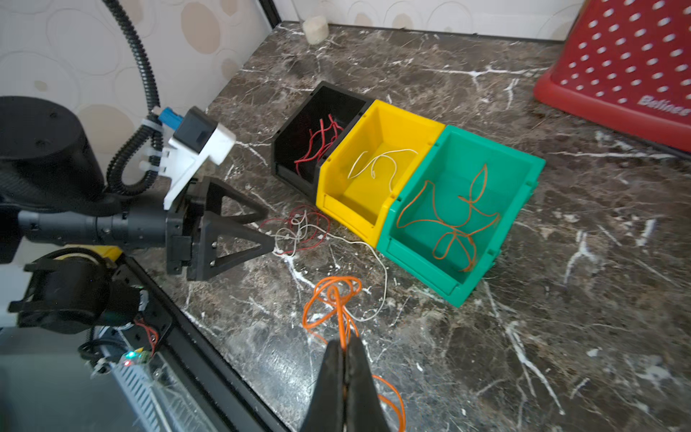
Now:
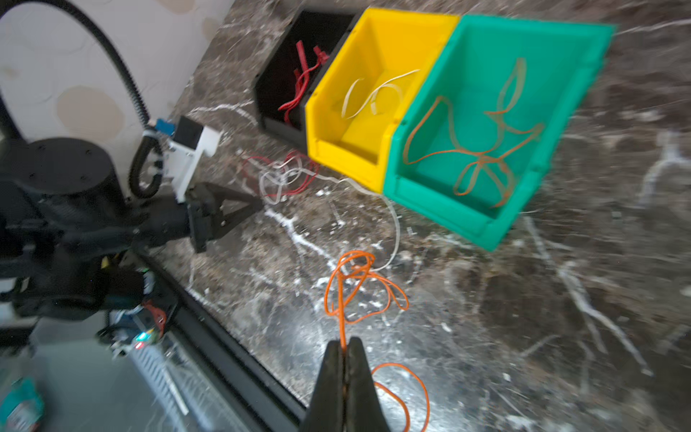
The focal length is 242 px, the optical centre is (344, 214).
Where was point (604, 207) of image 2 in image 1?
[539, 282]
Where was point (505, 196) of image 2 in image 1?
[471, 263]
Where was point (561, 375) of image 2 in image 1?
[504, 412]
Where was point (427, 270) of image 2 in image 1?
[407, 316]
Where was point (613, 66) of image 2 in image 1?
[549, 176]
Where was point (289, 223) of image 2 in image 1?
[291, 259]
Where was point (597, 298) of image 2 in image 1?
[532, 352]
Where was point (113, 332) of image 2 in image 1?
[95, 347]
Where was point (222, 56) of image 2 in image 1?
[239, 97]
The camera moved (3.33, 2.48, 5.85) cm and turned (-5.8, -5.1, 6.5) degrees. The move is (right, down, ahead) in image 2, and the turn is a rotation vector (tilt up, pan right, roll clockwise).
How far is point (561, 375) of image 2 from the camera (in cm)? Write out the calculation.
Match in image 1: (504, 412)
Lens distortion: small, but non-square pixels can throw off triangulation
Estimated depth ≈ 19.9 cm
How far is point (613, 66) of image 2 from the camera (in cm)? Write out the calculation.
Match in image 1: (549, 176)
Lens distortion: small, but non-square pixels can throw off triangulation
Estimated depth ≈ 24.8 cm
